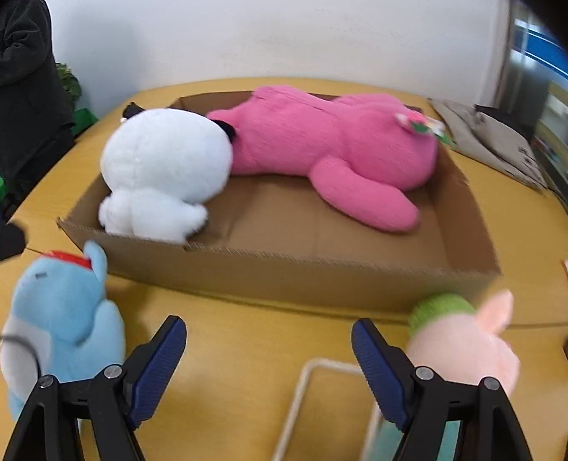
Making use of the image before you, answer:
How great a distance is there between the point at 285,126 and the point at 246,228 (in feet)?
0.434

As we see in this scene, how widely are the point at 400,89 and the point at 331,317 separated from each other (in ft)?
2.761

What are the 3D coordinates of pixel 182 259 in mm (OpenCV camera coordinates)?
(-81, 23, 196)

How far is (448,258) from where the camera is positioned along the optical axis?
0.270 m

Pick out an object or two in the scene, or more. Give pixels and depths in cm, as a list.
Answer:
- pink plush (334, 147): 30.0 cm
- cardboard box (308, 277): 19.4 cm
- light blue plush (57, 319): 14.6 cm
- white plush (166, 168): 23.2 cm

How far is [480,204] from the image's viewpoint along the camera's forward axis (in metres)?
0.349

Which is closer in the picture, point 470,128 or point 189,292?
point 189,292

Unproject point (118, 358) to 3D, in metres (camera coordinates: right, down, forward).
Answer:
(-0.138, 0.106, 0.165)

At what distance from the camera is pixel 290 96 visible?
31.2 cm

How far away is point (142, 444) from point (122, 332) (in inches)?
4.26

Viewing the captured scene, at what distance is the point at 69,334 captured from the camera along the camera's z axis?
0.500 feet

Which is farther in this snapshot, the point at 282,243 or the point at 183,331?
the point at 282,243

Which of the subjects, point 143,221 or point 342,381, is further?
point 143,221

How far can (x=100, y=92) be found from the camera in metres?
0.838

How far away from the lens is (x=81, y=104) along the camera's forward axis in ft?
2.882

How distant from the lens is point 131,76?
793mm

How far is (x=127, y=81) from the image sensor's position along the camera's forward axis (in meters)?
0.806

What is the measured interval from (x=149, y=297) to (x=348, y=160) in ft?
0.926
